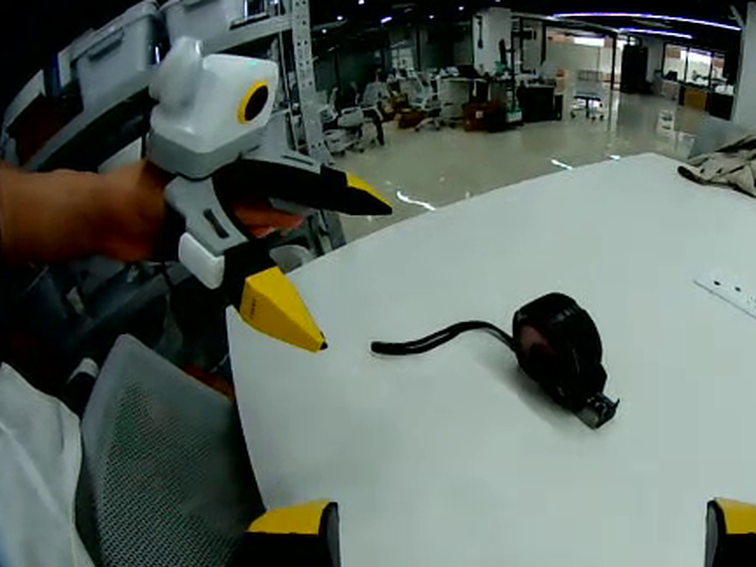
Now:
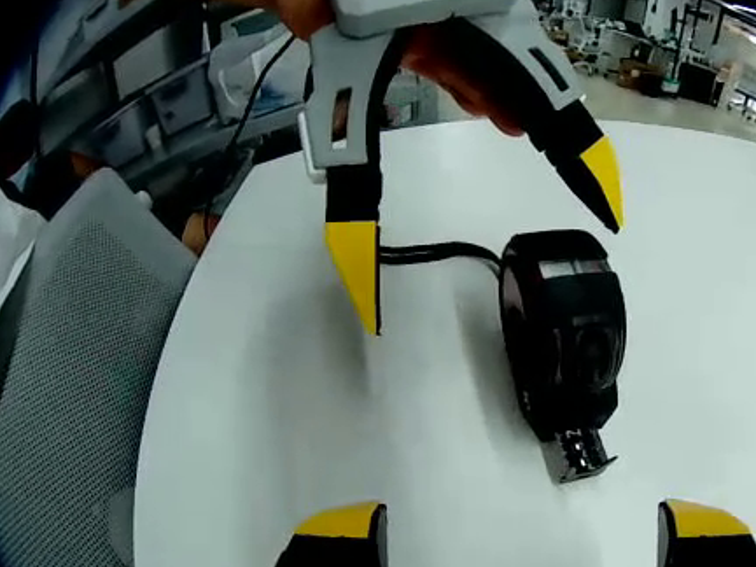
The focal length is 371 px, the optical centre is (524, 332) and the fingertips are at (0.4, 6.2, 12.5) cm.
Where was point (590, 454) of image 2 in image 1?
[605, 404]
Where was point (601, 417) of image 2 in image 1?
[602, 384]
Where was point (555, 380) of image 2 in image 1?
[577, 371]
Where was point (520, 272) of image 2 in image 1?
[536, 324]
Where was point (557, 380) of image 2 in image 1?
[578, 370]
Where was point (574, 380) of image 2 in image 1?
[585, 367]
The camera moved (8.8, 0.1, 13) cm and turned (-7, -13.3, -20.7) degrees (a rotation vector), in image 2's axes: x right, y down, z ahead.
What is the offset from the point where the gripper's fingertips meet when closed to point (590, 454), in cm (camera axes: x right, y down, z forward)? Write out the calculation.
Match in image 1: (605, 404)
Lens distortion: small
With the camera's turn undone = (605, 404) rotated by (7, 13.3, 20.7) degrees = (672, 403)
Disparity in x = 672 − 590 = 82 px
Pixels from centre = 672 − 524 = 148 px
Depth = (focal length × move right − pixels from centre × move ahead) ÷ disparity = (371 × 8.8 − 148 × 13) ÷ 82 = (3264.8 − 1924) ÷ 82 = 1340.8 ÷ 82 = 16.4 cm
Right of the camera ≈ 3.0 cm
Down from the camera ≈ 5.6 cm
From the fingertips = (right, down, depth) − fingertips = (3.0, 5.6, 16.4) − (0.4, 6.2, 12.5) = (2.6, -0.6, 3.9) cm
Between the fingers? no
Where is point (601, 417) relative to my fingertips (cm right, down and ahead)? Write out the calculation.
Match in image 1: (602, 384)
Lens distortion: small
With the camera's turn undone = (602, 384) rotated by (7, 13.3, 20.7) degrees = (677, 383)
Disparity in x = 677 − 601 = 76 px
Pixels from centre = 677 − 524 = 153 px
Depth = (focal length × move right − pixels from centre × move ahead) ÷ disparity = (371 × 8.8 − 153 × 13) ÷ 76 = (3264.8 − 1989) ÷ 76 = 1275.8 ÷ 76 = 16.8 cm
Right of the camera = (x − centre x) × depth ÷ focal length = (601 − 524) × 16.8 ÷ 371 = 3.5 cm
Down from the camera = (y − centre y) × depth ÷ focal length = (417 − 332) × 16.8 ÷ 371 = 3.8 cm
From the fingertips = (right, down, depth) − fingertips = (3.5, 3.8, 16.8) − (0.4, 6.2, 12.5) = (3.1, -2.4, 4.3) cm
Between the fingers? no
